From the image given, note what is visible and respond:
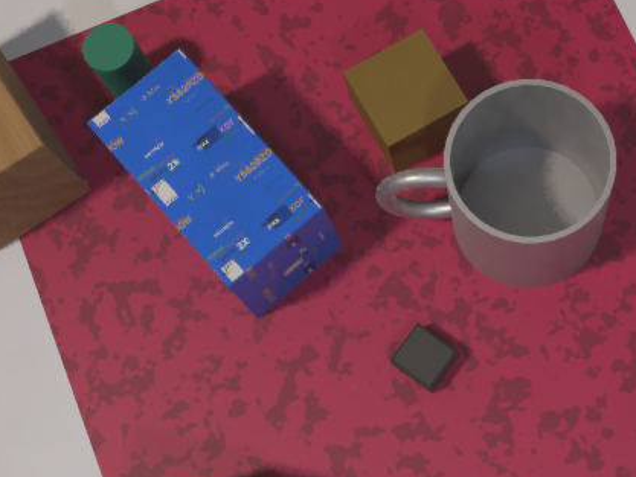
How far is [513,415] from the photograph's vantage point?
681 mm

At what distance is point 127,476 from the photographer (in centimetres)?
70.3

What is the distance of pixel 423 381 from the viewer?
0.68 m

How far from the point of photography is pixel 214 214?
650mm

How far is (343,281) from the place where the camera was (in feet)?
2.34

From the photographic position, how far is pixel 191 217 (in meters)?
0.65

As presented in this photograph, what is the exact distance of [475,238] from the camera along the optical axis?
2.095 feet

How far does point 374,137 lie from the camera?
28.56 inches
